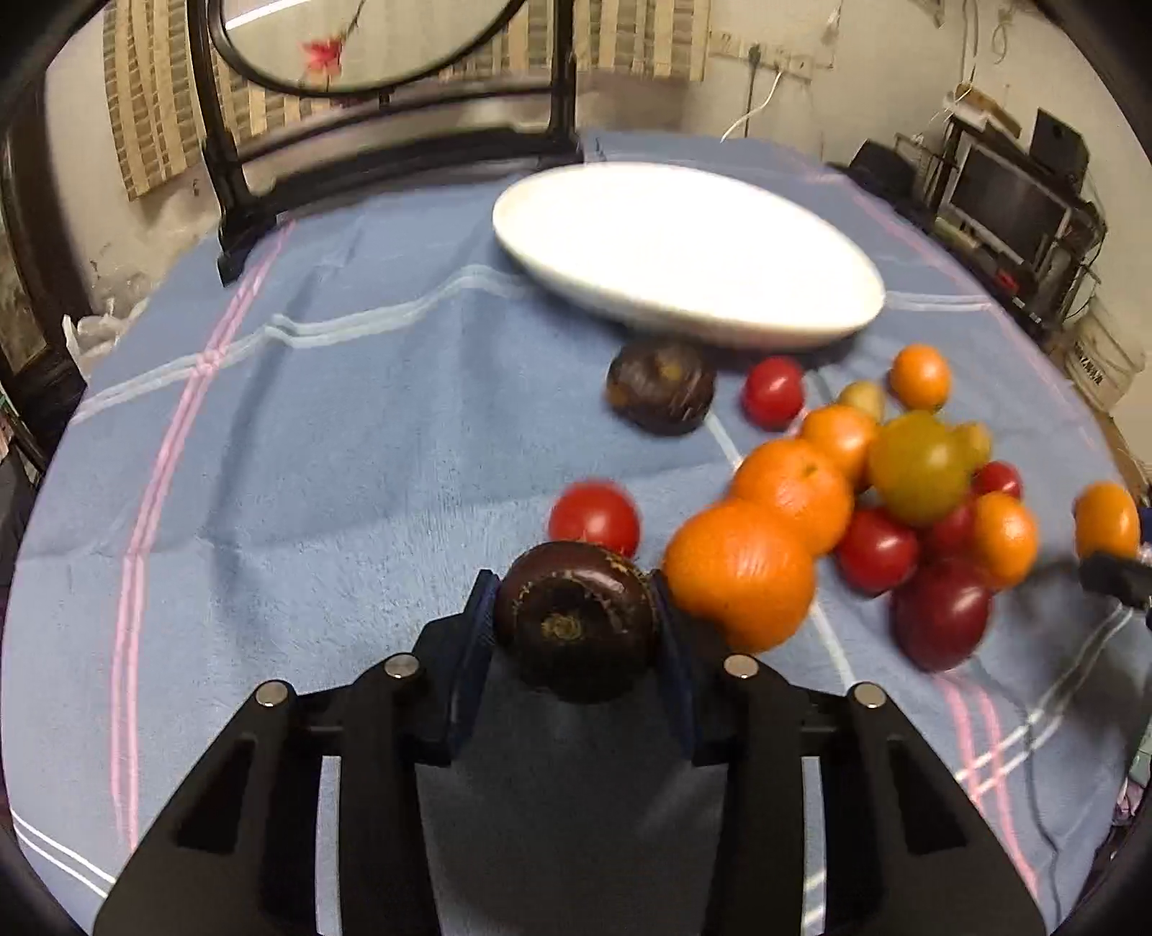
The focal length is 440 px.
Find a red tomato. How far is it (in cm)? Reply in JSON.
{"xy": [594, 511], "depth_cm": 12.8}
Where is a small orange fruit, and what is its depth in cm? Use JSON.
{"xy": [738, 567], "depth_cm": 10.1}
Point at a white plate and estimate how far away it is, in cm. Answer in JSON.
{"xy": [669, 248], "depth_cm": 26.9}
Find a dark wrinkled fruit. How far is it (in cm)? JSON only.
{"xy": [574, 615], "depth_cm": 9.6}
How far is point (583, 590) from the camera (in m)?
0.096
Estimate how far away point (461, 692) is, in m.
0.075
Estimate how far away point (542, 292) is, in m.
0.234
